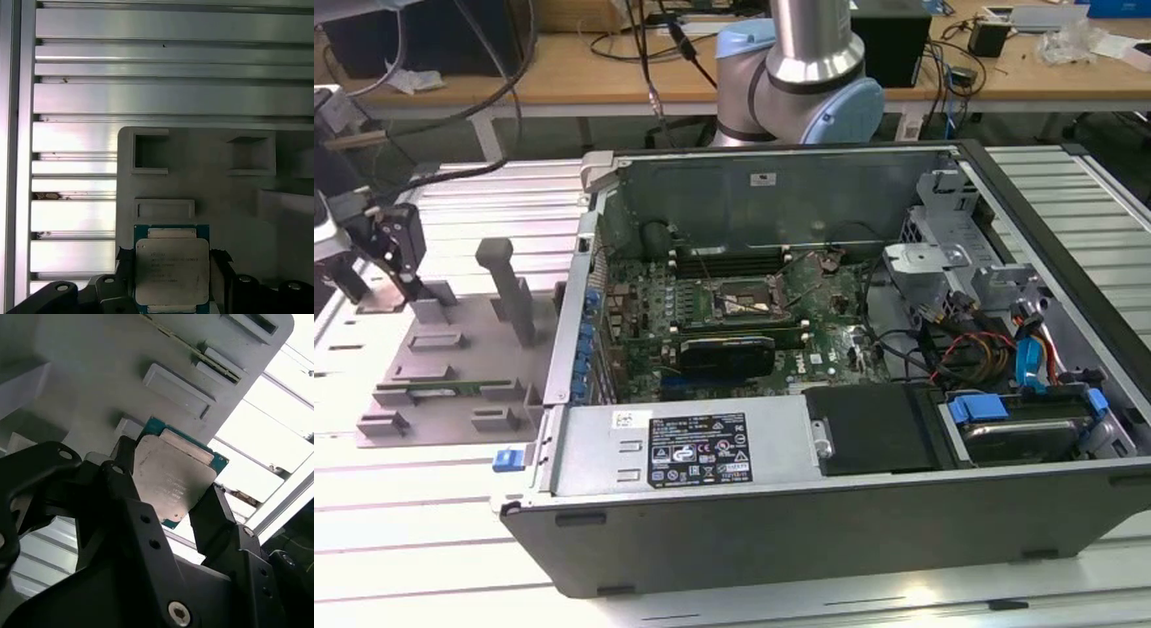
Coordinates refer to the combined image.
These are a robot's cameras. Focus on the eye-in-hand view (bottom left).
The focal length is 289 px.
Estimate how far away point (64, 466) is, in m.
0.101
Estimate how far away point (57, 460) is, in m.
0.102
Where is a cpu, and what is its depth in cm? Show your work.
Location: (176, 477)
Edge pixels: (135, 444), (202, 497)
Size in the image = √((202 − 135)² + (497 − 444)²) = 85 px
True size ≈ 4.5 cm
Distance = focal length × true size ÷ size in the image = 289 × 4.5 ÷ 85 = 15.3 cm
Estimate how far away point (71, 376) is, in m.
0.224
